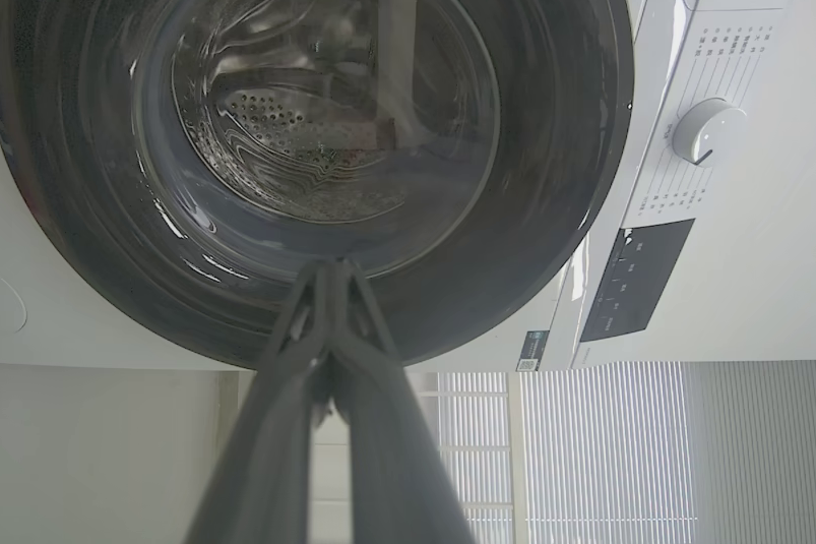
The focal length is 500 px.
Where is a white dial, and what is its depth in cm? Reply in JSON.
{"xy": [714, 123], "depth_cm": 41.6}
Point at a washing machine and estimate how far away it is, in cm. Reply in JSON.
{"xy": [217, 84], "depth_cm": 44.5}
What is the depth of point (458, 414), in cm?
186.4
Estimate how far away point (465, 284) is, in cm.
47.2
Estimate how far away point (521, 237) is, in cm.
43.9
